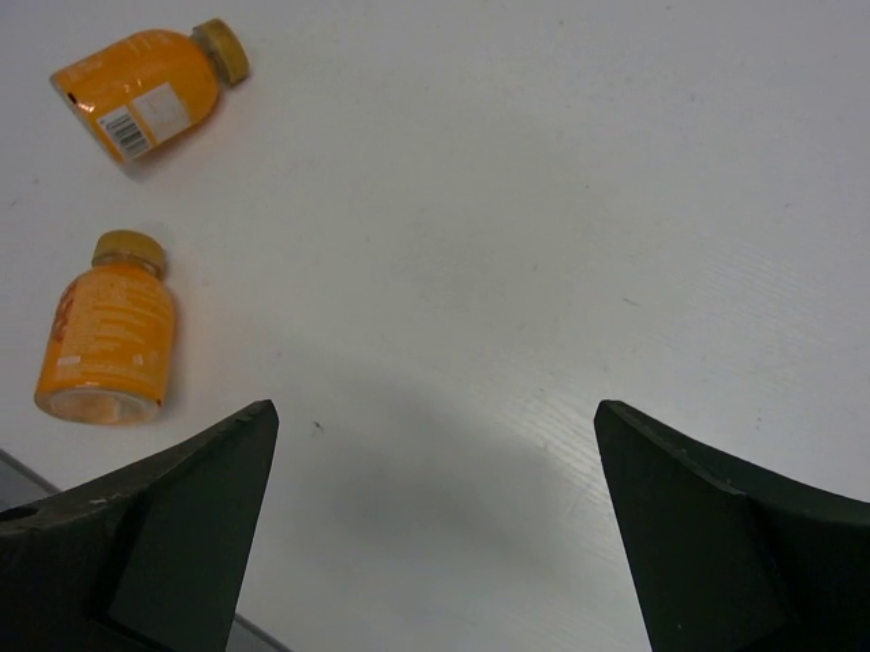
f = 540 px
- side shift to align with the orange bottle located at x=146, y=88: 18.5 cm to the left.
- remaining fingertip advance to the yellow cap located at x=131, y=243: 18.5 cm.
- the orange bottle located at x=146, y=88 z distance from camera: 33.9 cm.
